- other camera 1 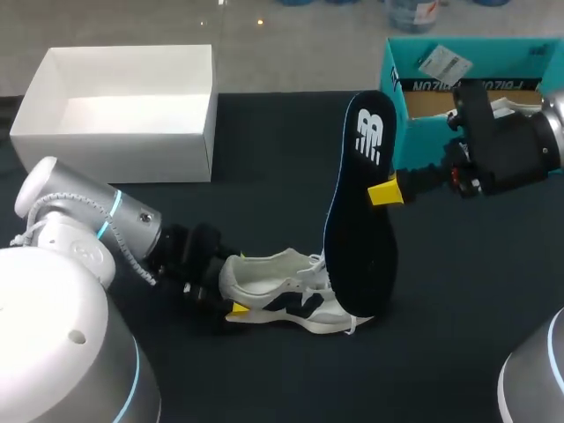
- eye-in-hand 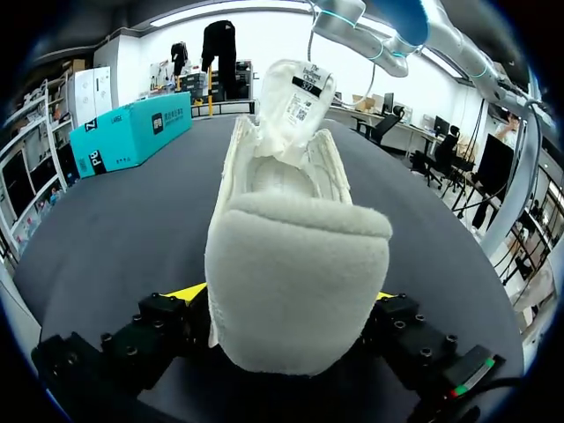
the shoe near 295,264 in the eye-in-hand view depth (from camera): 5cm.
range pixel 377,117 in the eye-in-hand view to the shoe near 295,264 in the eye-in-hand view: 314cm.
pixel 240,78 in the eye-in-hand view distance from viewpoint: 205cm.
